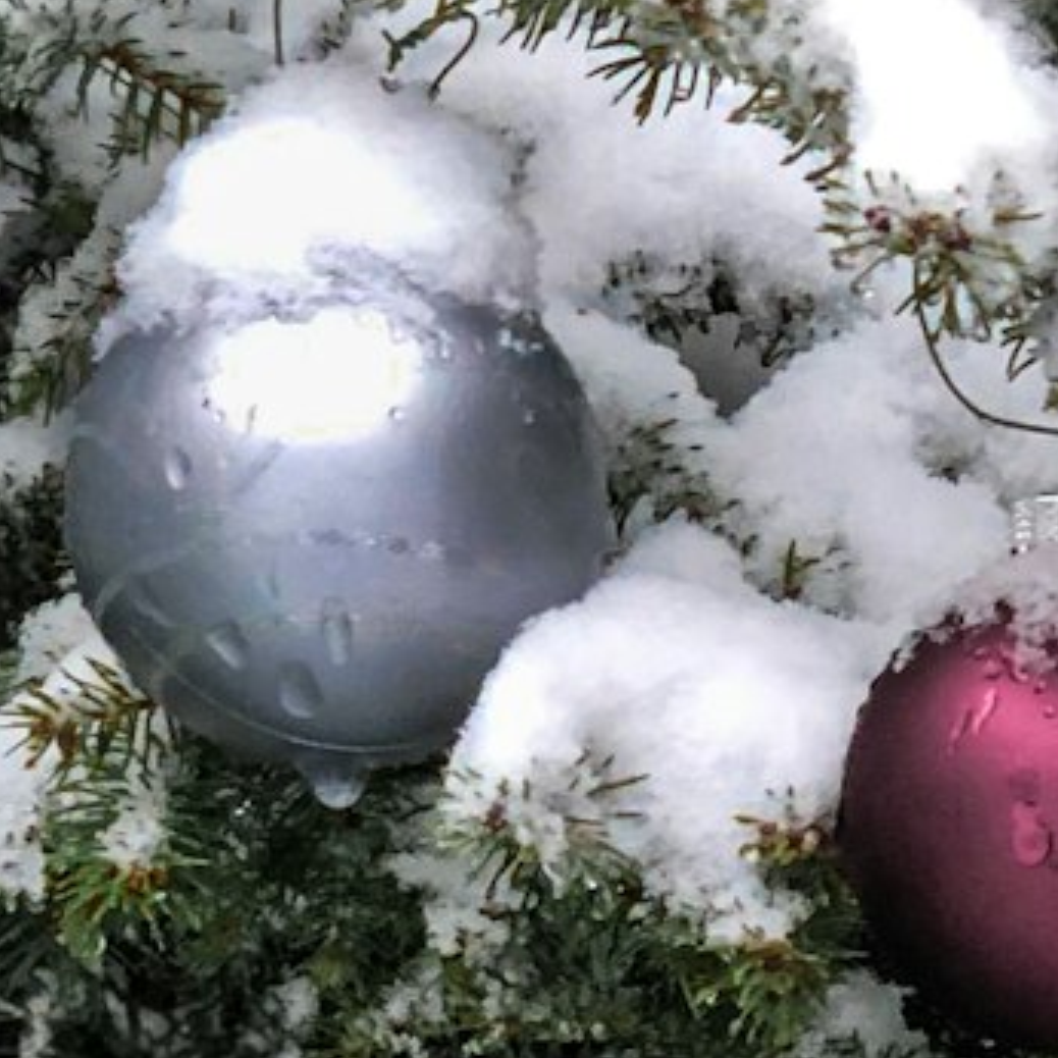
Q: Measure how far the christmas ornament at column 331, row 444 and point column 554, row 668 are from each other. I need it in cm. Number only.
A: 4
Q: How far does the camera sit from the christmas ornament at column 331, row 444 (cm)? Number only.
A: 57
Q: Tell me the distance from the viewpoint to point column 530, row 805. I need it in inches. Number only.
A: 22
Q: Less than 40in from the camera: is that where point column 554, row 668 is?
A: Yes.
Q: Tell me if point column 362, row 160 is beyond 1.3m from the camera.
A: No.
